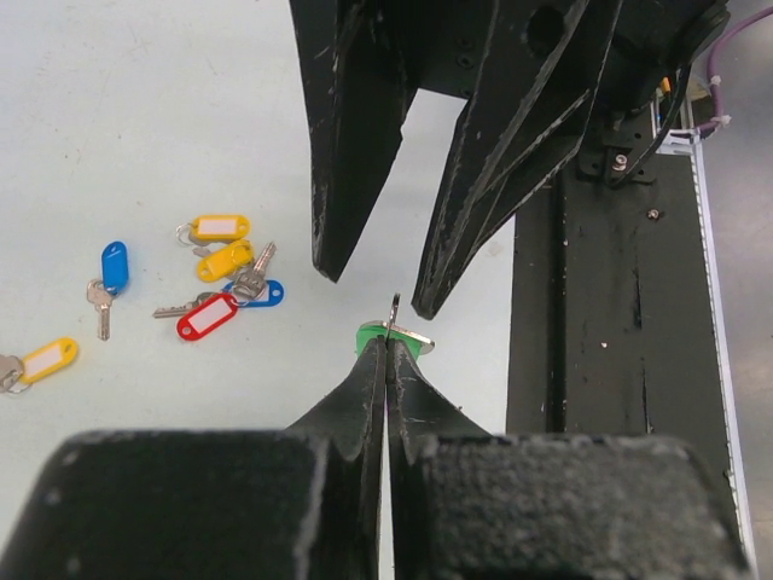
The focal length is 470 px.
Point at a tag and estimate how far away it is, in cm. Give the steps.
Position in the image: (221, 307)
Edges: (179, 336), (234, 298)
Apparent size = √((234 - 179)² + (336 - 298)²) = 67 px
True size ≈ 4.9 cm
Distance = focal length × true size / apparent size = 470 × 4.9 / 67 = 34.4 cm
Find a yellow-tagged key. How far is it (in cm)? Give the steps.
Position in the image: (230, 259)
Edges: (198, 275), (251, 247)
Apparent size = √((251 - 198)² + (275 - 247)²) = 60 px
True size ≈ 4.8 cm
Distance = focal length × true size / apparent size = 470 × 4.8 / 60 = 37.6 cm
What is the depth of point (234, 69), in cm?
46.6
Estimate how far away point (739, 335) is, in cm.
37.1
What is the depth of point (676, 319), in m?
0.373
